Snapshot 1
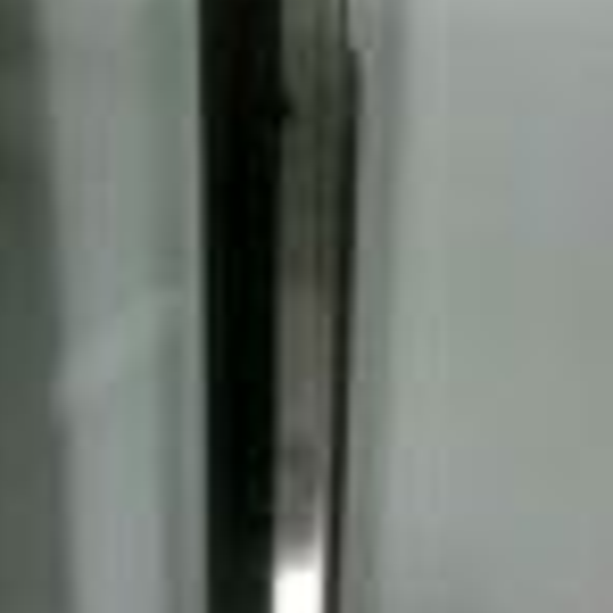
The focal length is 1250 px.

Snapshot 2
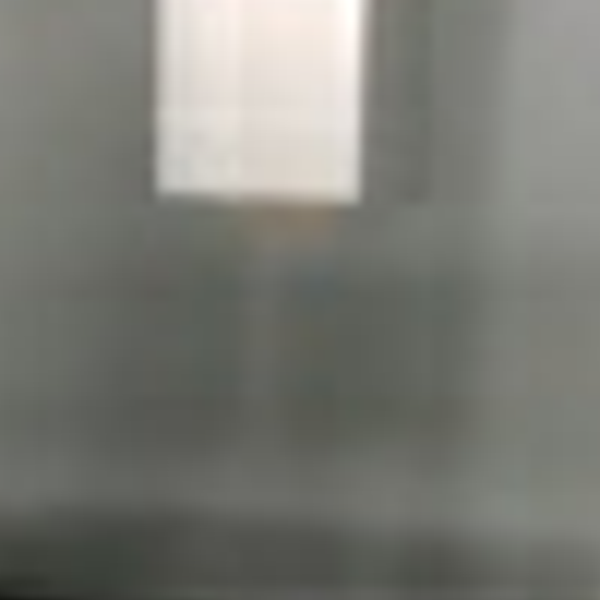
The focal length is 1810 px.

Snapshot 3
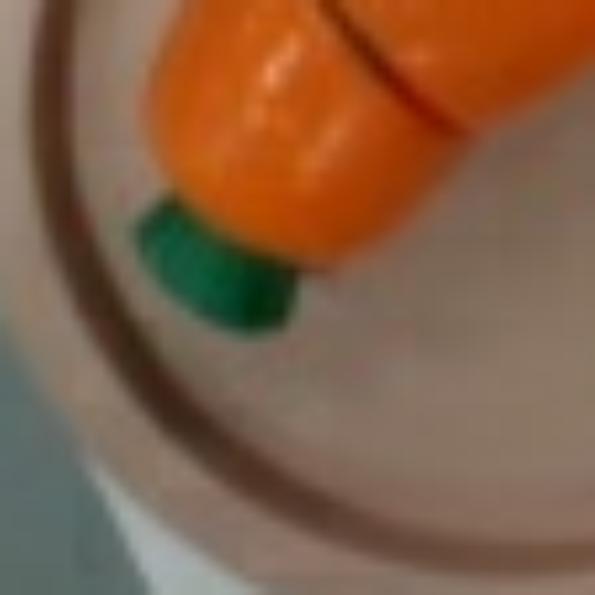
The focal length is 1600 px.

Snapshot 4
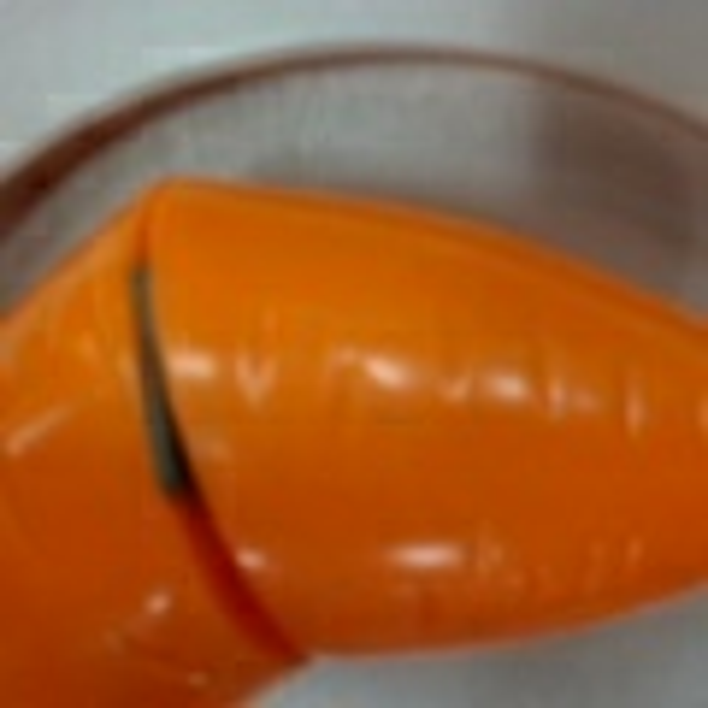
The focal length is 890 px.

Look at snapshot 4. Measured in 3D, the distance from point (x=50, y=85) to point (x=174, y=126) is one centimetre.
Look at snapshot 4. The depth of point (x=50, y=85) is eight centimetres.
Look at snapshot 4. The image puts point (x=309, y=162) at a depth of eight centimetres.
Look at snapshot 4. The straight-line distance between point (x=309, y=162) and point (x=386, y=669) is six centimetres.
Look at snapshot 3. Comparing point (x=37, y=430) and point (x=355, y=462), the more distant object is point (x=37, y=430).
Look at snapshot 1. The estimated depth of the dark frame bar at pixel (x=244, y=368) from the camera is twenty-eight centimetres.
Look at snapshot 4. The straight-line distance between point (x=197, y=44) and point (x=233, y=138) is one centimetre.
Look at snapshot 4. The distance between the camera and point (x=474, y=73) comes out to eight centimetres.
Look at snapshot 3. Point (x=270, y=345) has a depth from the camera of twenty-one centimetres.
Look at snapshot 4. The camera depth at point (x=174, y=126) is eight centimetres.
